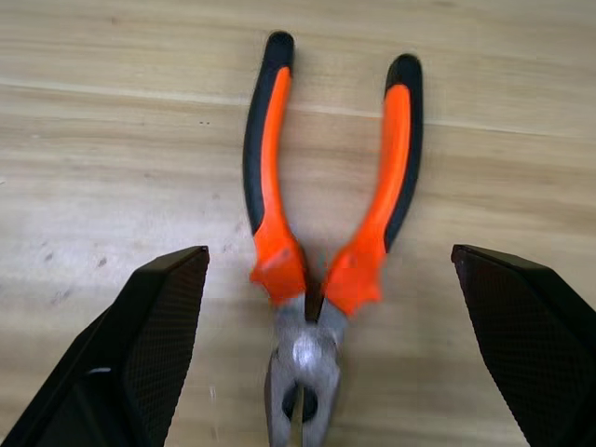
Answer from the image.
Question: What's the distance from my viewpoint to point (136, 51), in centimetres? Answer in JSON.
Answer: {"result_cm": 15.7}

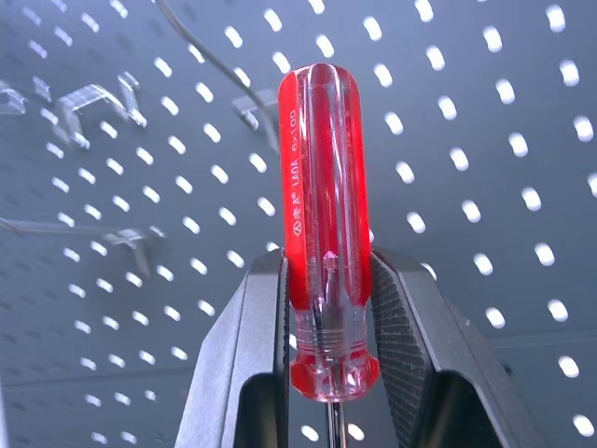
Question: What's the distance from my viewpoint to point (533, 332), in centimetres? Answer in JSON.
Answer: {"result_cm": 14.6}

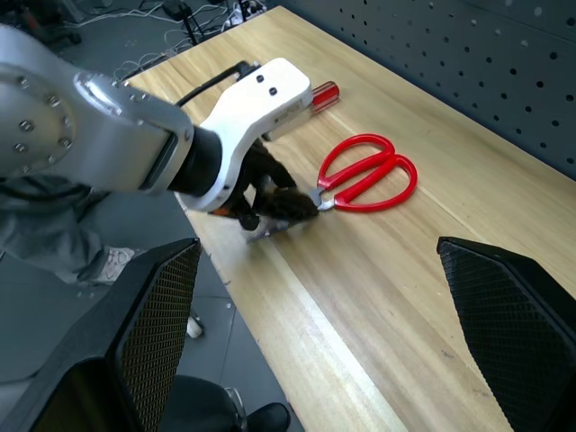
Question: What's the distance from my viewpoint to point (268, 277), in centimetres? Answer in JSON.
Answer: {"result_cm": 30.0}

